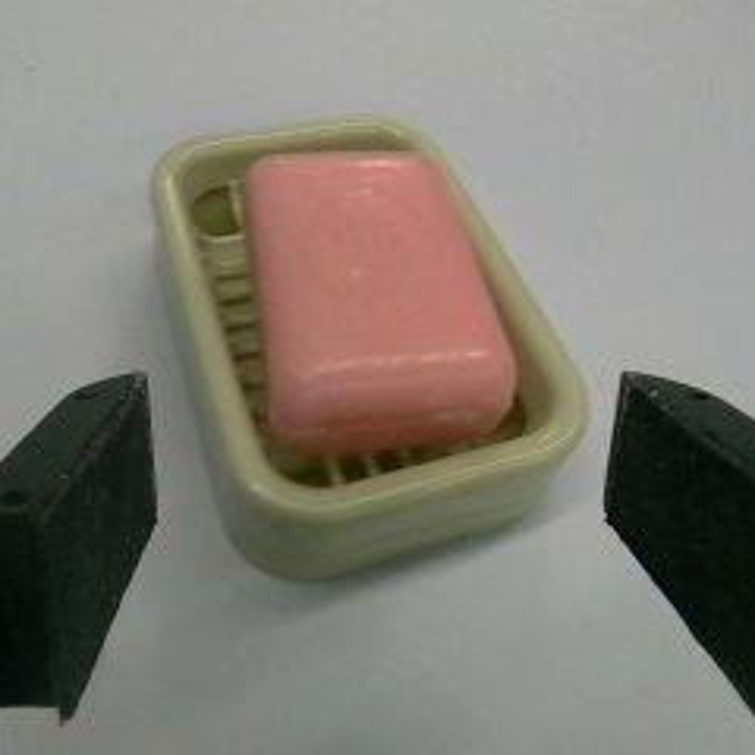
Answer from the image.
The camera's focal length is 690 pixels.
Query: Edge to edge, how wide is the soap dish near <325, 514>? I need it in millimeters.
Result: ~85 millimeters
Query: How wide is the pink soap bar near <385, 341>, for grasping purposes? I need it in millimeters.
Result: ~51 millimeters
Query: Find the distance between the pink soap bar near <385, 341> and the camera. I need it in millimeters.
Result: ~145 millimeters
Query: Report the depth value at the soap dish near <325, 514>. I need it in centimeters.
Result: ~13.5 centimeters
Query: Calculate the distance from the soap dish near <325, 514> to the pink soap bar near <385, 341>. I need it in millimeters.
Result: ~38 millimeters
